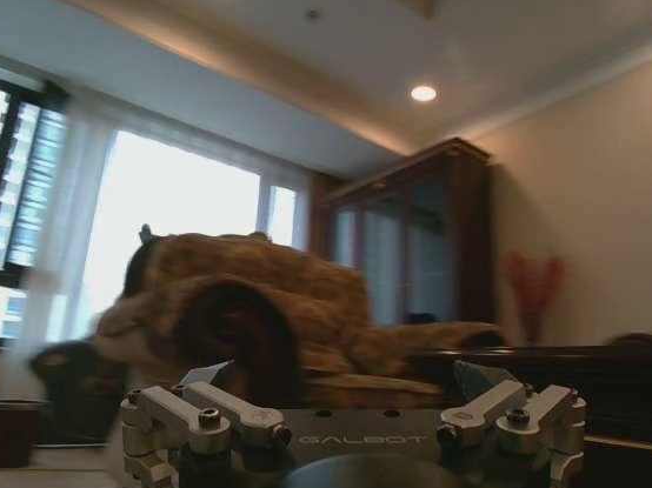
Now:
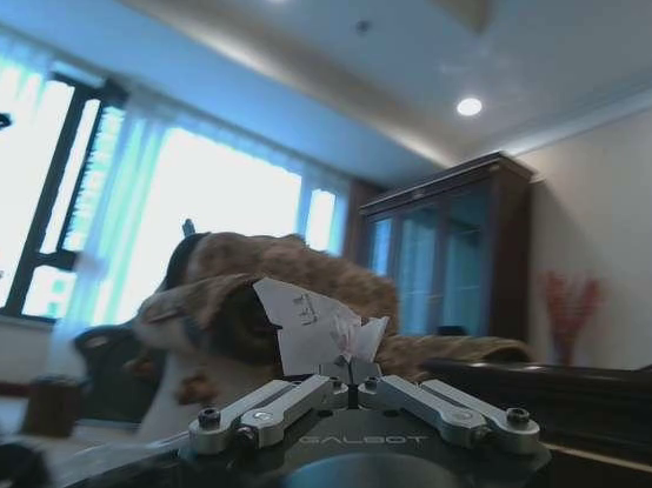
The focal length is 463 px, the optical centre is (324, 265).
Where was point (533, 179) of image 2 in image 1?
[490, 162]
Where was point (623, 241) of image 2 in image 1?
[580, 218]
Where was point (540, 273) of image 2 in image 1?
[504, 255]
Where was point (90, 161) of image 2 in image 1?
[32, 170]
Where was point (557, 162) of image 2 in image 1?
[512, 145]
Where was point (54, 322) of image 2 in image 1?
[5, 343]
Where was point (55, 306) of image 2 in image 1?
[10, 325]
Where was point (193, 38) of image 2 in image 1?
[136, 34]
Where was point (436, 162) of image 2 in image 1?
[394, 152]
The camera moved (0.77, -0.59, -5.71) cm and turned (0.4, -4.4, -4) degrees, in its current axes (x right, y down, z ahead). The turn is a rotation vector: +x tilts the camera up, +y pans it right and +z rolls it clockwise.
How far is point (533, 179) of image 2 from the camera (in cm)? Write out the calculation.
In image 1: (490, 162)
Lens distortion: small
Without the rotation = (490, 162) rotated by (-0.4, 4.4, 4) degrees = (538, 176)
Shift in x = 538 − 533 = 5 px, too small to triangulate
Estimated depth ≈ 328.9 cm
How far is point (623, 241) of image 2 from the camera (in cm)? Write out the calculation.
In image 1: (580, 218)
Lens distortion: small
Without the rotation = (580, 218) rotated by (-0.4, 4.4, 4) degrees = (631, 239)
Shift in x = 631 − 623 = 8 px, too small to triangulate
Estimated depth ≈ 267.8 cm
